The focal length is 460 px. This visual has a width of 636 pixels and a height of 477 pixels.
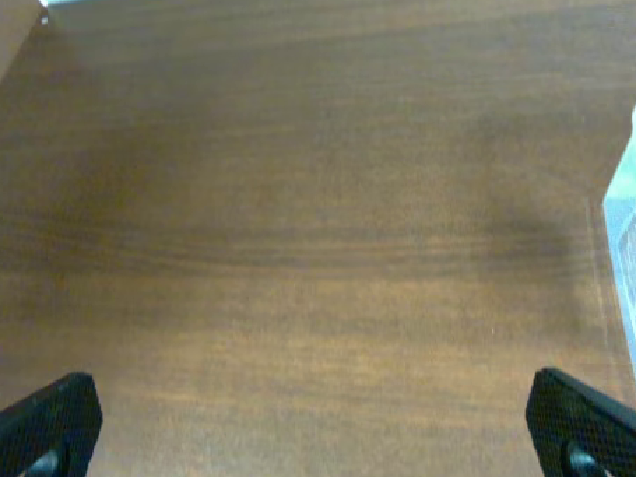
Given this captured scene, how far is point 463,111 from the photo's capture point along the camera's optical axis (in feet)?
1.306

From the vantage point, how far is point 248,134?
442mm

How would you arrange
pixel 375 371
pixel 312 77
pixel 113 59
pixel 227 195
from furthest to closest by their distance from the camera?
1. pixel 113 59
2. pixel 312 77
3. pixel 227 195
4. pixel 375 371

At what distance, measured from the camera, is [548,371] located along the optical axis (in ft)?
0.298

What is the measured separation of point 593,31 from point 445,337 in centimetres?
31.9

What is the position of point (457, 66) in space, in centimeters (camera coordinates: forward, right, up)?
(42.5, 13.2, 16.2)

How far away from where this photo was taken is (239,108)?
0.463 meters

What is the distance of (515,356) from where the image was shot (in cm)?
29.6

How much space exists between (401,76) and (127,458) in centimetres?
39.6

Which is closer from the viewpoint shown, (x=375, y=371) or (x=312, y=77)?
(x=375, y=371)

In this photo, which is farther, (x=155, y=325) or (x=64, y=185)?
(x=64, y=185)

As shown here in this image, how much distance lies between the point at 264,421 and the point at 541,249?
230 mm

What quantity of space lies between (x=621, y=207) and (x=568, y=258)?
0.047 metres

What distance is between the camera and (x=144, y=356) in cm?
35.5

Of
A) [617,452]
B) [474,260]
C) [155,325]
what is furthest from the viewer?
[155,325]

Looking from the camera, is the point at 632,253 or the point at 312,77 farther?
the point at 312,77

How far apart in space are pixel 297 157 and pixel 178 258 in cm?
13.8

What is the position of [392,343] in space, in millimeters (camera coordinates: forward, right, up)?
(318, 52, -73)

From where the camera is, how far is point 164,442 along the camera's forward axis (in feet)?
1.051

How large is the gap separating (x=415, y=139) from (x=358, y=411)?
0.755 feet

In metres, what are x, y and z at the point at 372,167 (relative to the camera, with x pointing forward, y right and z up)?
(0.392, 0.047, 0.062)

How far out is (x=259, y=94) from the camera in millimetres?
466

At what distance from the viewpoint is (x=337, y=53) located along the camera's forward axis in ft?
1.541
